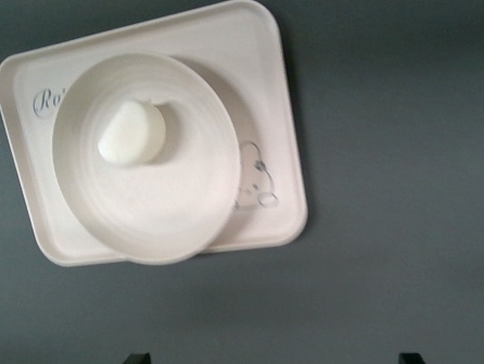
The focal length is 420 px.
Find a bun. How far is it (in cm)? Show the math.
Position in the image: (131, 132)
Edge pixels: (121, 166), (149, 103)
Apparent size = sqrt((149 - 121)**2 + (166 - 103)**2) = 69 px
Real size ~ 6.1 cm
Distance = focal length * real size / apparent size = 420 * 6.1 / 69 = 37.1 cm
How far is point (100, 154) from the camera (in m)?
0.417
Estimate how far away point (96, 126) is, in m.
0.410
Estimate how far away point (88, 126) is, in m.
0.410
